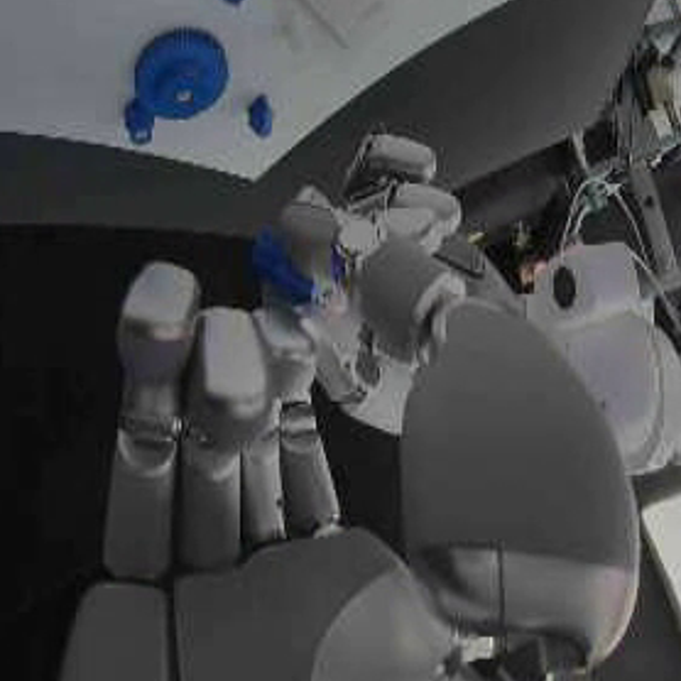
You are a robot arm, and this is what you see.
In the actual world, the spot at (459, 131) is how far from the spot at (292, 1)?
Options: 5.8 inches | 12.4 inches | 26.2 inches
12.4 inches

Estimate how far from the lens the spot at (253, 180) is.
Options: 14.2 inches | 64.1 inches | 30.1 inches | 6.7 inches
14.2 inches

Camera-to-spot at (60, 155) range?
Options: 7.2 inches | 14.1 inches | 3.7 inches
7.2 inches

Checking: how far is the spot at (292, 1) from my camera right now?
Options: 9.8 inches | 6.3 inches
6.3 inches

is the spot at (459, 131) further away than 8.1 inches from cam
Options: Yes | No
Yes

